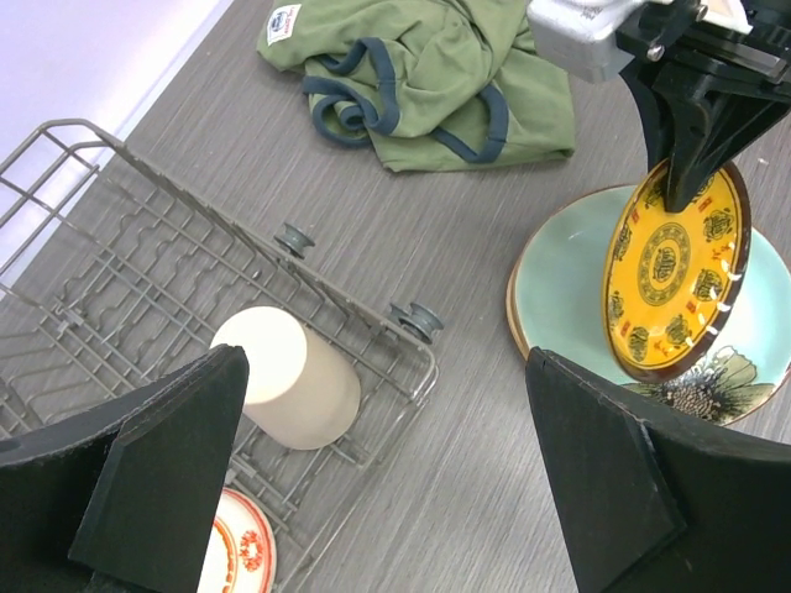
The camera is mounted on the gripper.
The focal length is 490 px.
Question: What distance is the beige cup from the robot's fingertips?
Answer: 0.144 m

